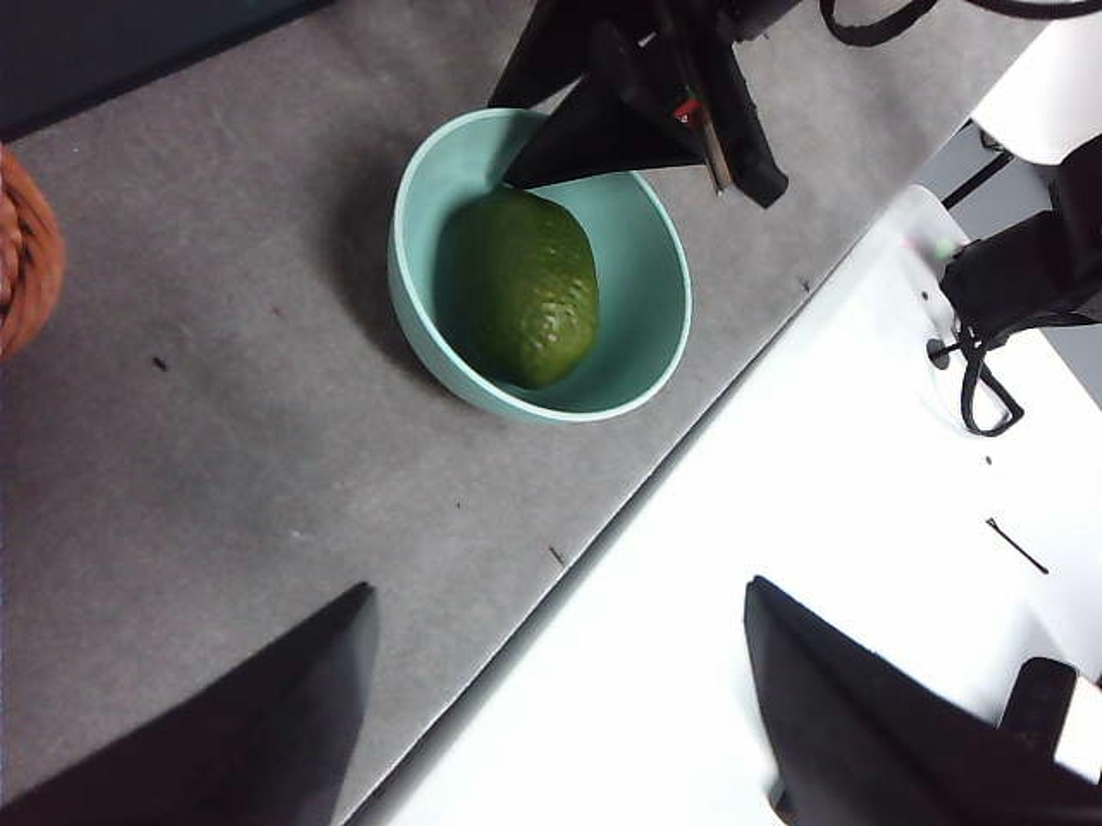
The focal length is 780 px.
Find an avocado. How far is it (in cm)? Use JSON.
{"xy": [522, 284], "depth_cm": 27.8}
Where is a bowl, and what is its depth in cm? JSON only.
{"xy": [663, 370], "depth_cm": 28.2}
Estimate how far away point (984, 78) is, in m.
0.591
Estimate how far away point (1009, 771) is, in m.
0.071
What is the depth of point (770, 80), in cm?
46.3
